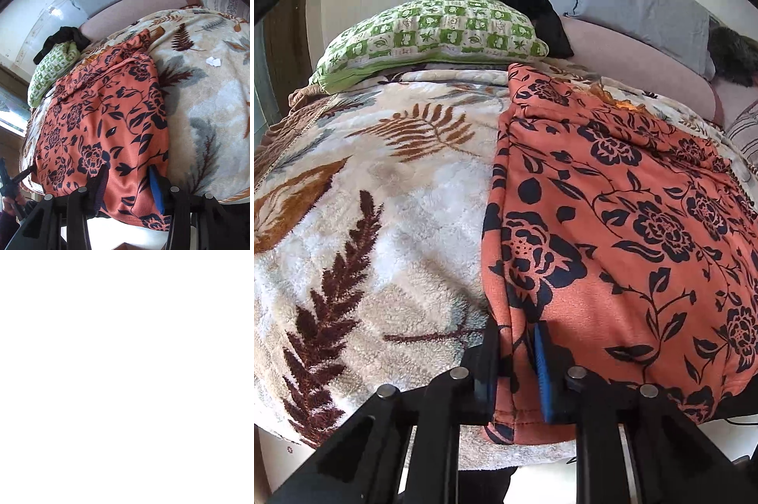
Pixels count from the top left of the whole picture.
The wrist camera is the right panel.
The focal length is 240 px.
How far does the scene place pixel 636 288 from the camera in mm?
141

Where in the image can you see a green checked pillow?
(429,39)

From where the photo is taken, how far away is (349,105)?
29.8cm

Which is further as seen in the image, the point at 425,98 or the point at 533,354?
the point at 425,98

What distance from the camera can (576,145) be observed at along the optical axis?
0.728ft

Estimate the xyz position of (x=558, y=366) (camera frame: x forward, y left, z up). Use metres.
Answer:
(0.081, -0.020, -0.043)

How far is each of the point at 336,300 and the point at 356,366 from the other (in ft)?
0.143

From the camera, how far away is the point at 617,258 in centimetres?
15.1

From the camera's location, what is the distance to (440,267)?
0.442 feet

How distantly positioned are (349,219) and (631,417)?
20.3 centimetres

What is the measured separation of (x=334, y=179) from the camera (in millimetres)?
174

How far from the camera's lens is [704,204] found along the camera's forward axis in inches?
8.34

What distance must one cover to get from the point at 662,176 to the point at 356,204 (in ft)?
1.011

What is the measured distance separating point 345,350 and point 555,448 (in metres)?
0.137

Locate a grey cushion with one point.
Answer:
[650,23]

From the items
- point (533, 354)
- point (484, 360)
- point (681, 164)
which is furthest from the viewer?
point (681, 164)

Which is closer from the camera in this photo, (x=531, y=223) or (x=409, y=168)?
(x=531, y=223)

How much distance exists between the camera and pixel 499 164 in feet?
0.607

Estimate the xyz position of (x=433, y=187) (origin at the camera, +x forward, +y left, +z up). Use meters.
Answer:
(0.172, 0.055, 0.050)
